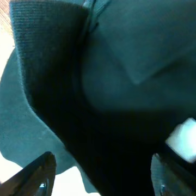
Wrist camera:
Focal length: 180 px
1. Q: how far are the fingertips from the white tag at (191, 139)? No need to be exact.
Approximately 10 cm.
